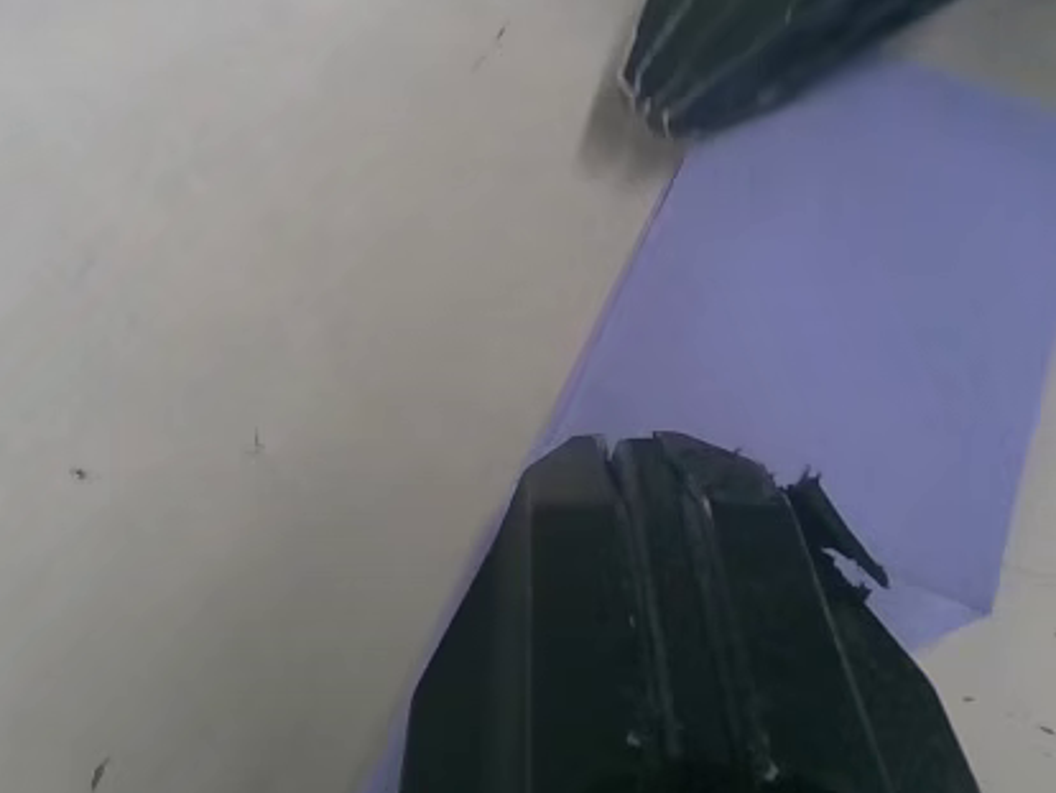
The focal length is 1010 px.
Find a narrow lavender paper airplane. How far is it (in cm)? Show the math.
Pixel: (837, 304)
Endpoints: (657, 213), (1036, 408)
Size in the image = √((1036 − 657)² + (408 − 213)²) = 426 px
True size ≈ 4.9 cm
Depth = focal length × true size / size in the image = 1010 × 4.9 / 426 = 11.6 cm
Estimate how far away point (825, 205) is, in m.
0.120
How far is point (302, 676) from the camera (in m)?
0.096
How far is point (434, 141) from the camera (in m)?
0.128
